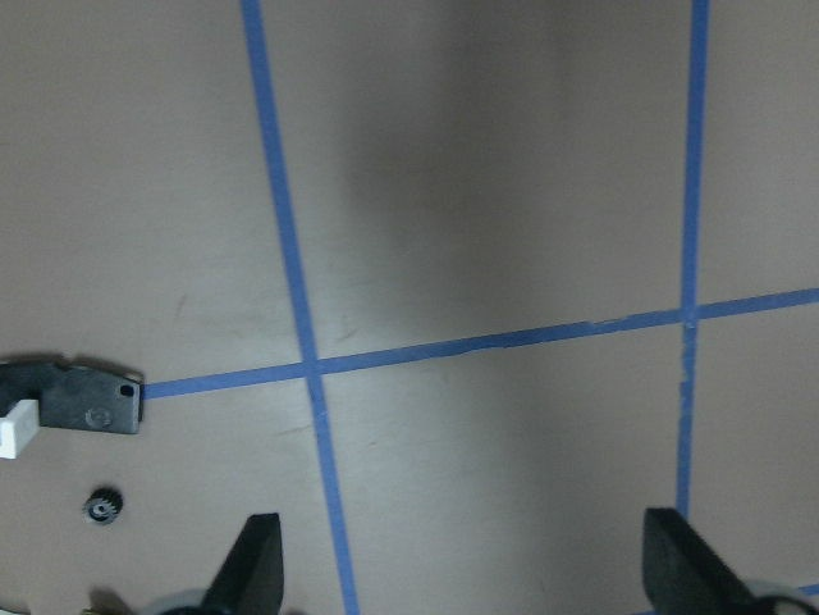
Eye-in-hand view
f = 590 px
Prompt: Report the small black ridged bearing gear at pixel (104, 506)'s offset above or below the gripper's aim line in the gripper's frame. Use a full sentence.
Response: The TCP, moving up or down in gripper coordinates to center on the small black ridged bearing gear at pixel (104, 506), needs to go 9.2 centimetres down.

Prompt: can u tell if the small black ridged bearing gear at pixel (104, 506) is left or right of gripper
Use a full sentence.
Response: With the gripper as reference, the small black ridged bearing gear at pixel (104, 506) sits to the left.

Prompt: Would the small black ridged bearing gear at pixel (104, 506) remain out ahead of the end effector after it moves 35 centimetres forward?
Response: No

